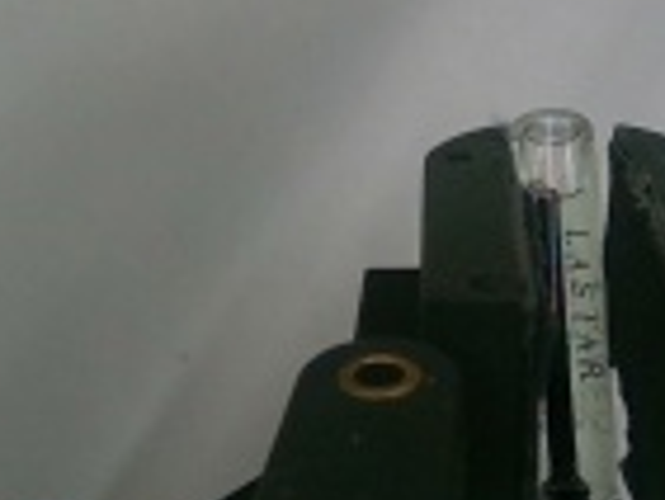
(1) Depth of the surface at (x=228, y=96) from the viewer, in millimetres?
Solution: I'd estimate 174mm.
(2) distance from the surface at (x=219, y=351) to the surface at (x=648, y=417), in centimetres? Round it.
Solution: I get 9cm.
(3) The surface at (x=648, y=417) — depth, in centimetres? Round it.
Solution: 8cm from the camera.
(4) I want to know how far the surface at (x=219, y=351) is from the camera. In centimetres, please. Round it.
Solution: The depth is 16cm.
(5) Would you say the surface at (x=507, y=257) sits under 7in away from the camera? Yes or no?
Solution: Yes
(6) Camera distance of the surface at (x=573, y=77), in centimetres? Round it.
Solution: Roughly 18cm from the viewpoint.
